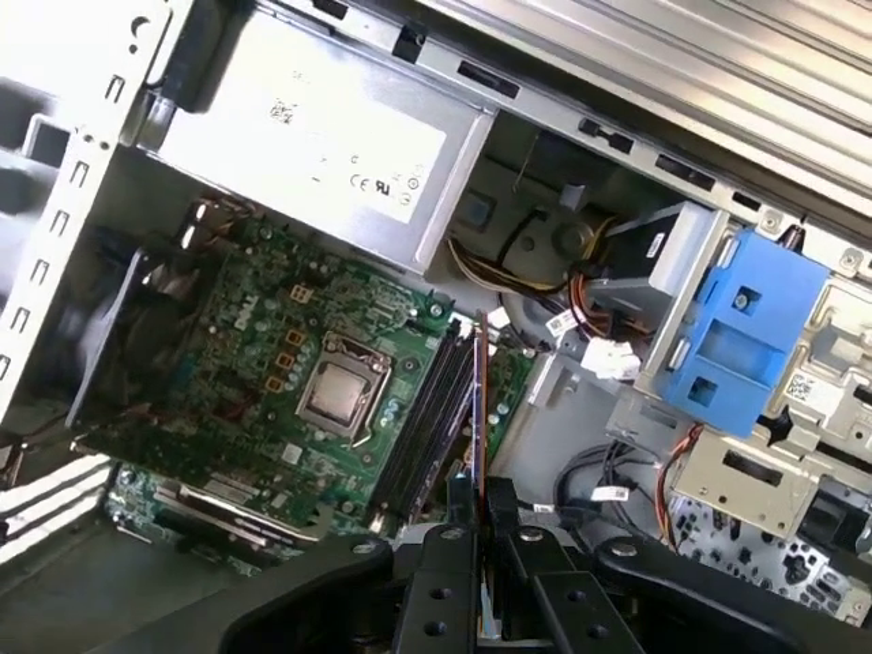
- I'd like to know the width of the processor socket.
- 4.9 centimetres
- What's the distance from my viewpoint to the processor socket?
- 38.1 centimetres
